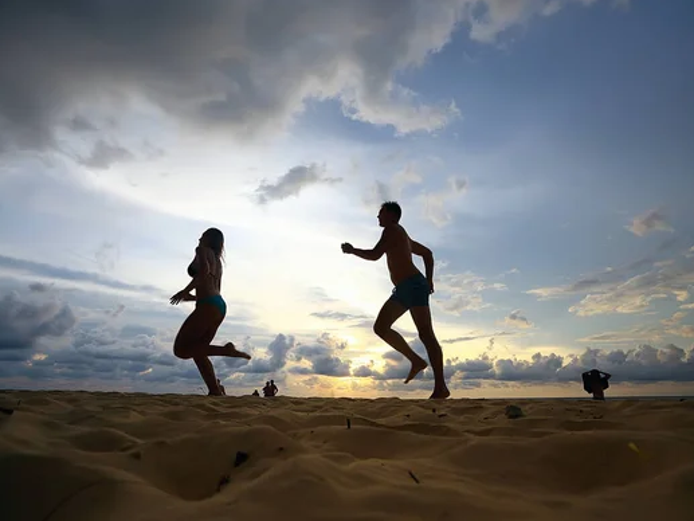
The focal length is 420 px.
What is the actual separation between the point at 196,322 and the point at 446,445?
522 cm

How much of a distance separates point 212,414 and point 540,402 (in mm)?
3548

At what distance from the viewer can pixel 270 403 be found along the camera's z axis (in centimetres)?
448

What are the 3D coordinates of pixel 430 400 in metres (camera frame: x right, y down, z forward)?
(0.95, 1.61, 4.76)

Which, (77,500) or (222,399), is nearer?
(77,500)

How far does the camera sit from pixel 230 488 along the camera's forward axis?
1.43m

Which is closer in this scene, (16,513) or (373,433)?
(16,513)

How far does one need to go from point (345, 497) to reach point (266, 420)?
1521 mm

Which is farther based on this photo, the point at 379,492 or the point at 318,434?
the point at 318,434

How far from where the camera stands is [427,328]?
5730 millimetres

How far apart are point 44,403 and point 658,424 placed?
4.37 meters

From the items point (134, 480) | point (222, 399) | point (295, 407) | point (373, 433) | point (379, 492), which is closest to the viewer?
point (379, 492)

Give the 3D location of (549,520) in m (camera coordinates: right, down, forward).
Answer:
(0.56, 0.72, 1.14)

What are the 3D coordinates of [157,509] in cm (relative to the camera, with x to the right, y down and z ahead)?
(-55, 73, 125)

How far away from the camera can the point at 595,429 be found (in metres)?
2.26

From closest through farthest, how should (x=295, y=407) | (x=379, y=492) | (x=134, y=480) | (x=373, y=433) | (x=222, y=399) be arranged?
1. (x=379, y=492)
2. (x=134, y=480)
3. (x=373, y=433)
4. (x=295, y=407)
5. (x=222, y=399)

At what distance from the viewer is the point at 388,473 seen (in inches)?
58.4

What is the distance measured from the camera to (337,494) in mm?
1236

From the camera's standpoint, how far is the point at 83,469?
1.52 meters

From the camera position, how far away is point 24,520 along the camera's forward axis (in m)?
1.25

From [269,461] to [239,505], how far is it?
0.44m

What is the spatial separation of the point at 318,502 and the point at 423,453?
2.75ft

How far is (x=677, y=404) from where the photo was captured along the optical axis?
10.5ft
